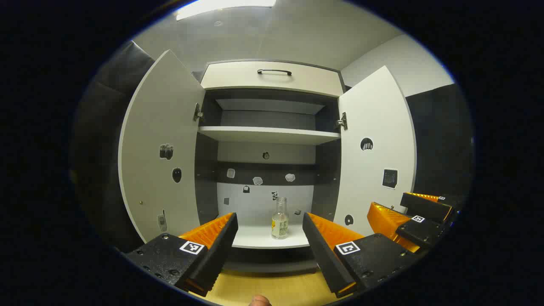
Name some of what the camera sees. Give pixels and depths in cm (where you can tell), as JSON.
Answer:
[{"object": "dark handle", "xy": [288, 73], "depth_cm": 37.1}, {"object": "clear glass bottle", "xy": [280, 218]}, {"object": "wooden tabletop", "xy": [272, 288]}]

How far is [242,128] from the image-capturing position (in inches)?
15.31

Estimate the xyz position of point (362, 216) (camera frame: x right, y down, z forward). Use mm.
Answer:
(220, 169, 246)

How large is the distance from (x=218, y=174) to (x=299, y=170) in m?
0.390

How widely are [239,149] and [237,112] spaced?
0.212 m

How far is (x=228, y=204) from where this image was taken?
2.001 ft

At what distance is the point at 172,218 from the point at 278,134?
0.403m

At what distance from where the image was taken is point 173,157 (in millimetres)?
253

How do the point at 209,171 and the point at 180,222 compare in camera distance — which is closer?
the point at 180,222

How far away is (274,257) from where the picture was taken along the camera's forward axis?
1.520ft

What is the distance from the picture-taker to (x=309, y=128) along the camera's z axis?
643 millimetres

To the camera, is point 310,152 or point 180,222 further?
point 310,152

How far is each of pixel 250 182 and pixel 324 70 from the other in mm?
631

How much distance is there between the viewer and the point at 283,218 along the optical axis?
41.2 centimetres

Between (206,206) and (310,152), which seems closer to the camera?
(206,206)

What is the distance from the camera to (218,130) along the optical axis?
1.259ft

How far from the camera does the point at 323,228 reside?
0.334 ft

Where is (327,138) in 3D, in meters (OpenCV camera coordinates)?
(0.191, -0.068, 0.442)
